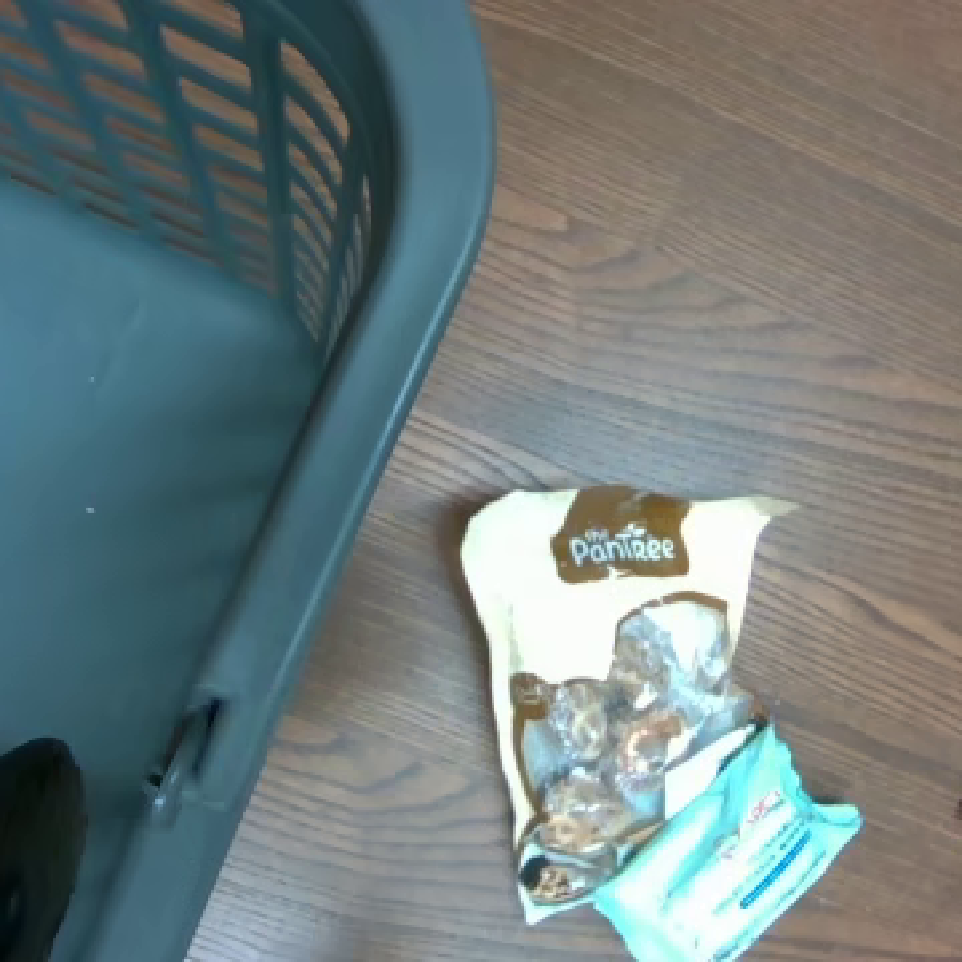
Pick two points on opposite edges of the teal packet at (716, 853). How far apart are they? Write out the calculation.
Real size ≈ 7.0 cm
Edges: (677, 814), (777, 915)
Size in the image = √((777 - 677)² + (915 - 814)²) = 142 px
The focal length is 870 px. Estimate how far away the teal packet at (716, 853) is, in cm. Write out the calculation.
Distance from the camera = focal length · real size / size in the image = 870 · 7.0 / 142 = 42.9 cm
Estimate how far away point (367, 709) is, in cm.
42.2
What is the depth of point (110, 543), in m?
0.39
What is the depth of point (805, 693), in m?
0.46
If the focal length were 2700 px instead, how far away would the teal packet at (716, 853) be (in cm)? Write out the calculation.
Distance from the camera = focal length · real size / size in the image = 2700 · 7.0 / 142 = 133.1 cm
